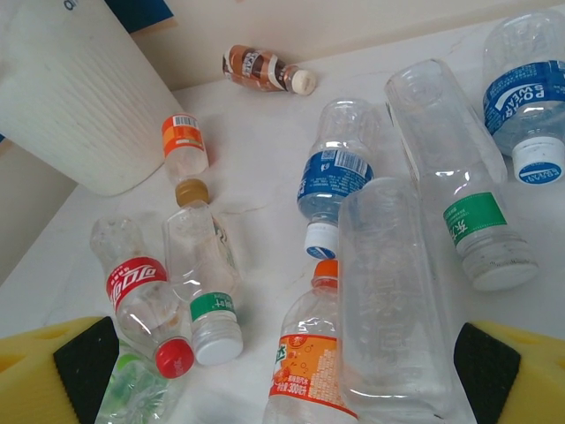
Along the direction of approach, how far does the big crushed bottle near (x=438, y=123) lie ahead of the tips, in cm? 21.5 cm.
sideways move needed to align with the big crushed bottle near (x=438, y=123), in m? Right 0.125 m.
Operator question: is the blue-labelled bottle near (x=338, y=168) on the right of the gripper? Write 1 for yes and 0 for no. 1
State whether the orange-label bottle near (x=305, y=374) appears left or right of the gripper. Right.
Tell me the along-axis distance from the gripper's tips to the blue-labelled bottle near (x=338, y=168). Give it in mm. 213 mm.
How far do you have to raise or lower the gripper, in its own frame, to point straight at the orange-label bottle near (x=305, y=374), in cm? Down 11.6 cm.
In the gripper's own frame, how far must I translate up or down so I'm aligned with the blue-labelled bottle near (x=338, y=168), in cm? Down 2.8 cm.
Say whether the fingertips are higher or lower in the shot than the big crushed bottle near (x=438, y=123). Lower.
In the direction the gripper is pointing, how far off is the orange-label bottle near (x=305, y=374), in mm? 79 mm.
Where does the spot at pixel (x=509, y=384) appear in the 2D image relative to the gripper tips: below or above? Below.
